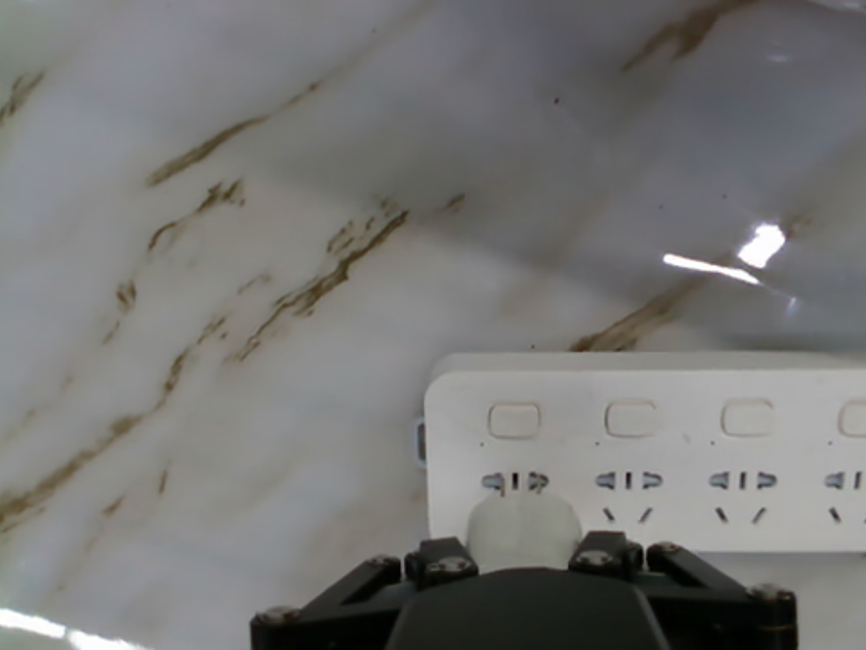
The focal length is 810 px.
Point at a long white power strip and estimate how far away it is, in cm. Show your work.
Location: (711, 450)
Edges: (712, 352), (712, 549)
Span in the image = 549 − 352 = 197 px
Actual span ≈ 7.6 cm
Depth = focal length × actual span ÷ span in the image = 810 × 7.6 ÷ 197 = 31.2 cm
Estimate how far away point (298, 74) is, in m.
0.287
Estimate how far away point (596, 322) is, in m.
0.315
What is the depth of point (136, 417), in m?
0.324
